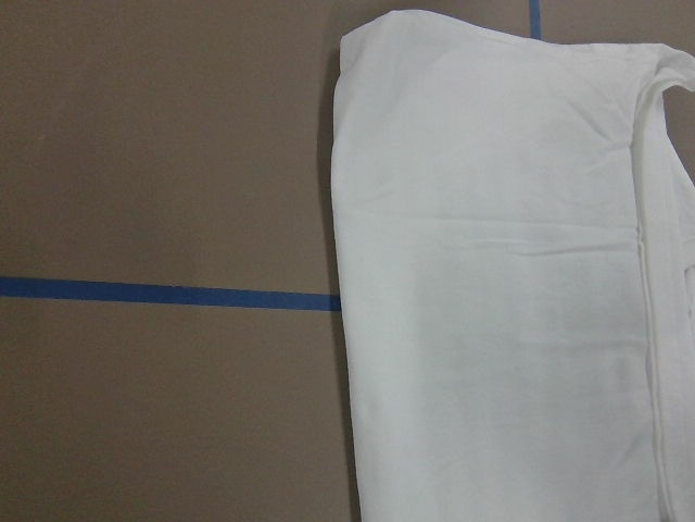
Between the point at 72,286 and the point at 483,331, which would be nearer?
the point at 72,286

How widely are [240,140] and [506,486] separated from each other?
10.95 inches

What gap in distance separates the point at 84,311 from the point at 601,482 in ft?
1.148

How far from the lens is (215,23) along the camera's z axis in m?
0.315

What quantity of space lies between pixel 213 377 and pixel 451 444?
154 mm

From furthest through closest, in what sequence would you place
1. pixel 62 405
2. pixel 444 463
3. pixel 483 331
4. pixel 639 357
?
pixel 639 357 > pixel 483 331 > pixel 444 463 > pixel 62 405

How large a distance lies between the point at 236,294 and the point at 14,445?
13.0 cm

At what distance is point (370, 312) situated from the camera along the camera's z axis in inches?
12.44

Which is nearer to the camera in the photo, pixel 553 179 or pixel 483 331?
pixel 483 331

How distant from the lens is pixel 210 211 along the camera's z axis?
296mm

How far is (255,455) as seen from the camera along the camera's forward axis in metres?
0.283

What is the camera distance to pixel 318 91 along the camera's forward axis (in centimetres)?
33.1

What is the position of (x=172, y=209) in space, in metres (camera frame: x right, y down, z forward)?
(-0.100, -0.031, 0.289)

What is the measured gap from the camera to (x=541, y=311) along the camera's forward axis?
1.175 feet

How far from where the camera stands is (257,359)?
0.956 ft

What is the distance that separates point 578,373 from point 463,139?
0.186 metres

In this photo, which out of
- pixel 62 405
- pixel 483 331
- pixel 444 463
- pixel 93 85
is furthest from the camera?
pixel 483 331

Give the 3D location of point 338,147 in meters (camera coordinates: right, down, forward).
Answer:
(-0.006, -0.075, 0.326)

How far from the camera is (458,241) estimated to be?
0.345m

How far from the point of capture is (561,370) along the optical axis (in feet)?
1.167

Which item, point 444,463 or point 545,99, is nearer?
point 444,463

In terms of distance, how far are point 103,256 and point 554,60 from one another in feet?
1.177

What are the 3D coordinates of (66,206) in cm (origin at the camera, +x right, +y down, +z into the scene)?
(-15.1, -3.1, 27.1)
